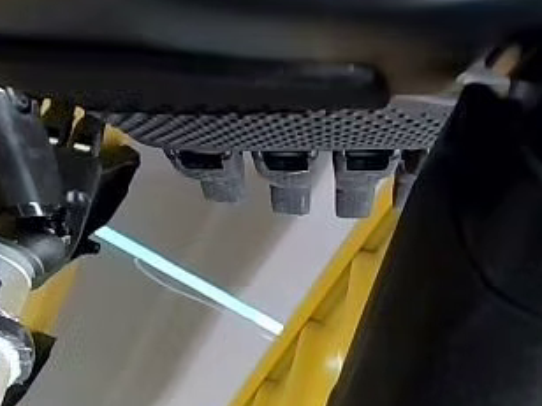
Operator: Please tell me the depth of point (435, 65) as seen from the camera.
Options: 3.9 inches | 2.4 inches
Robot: 2.4 inches
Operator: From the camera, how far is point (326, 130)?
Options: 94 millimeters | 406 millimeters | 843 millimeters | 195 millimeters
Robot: 94 millimeters
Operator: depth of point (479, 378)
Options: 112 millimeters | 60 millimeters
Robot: 60 millimeters
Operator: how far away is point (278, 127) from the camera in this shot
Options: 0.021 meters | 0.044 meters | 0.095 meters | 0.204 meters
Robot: 0.095 meters
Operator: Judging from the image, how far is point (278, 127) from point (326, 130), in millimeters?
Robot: 8 millimeters
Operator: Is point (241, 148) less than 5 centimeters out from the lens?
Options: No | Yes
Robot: No
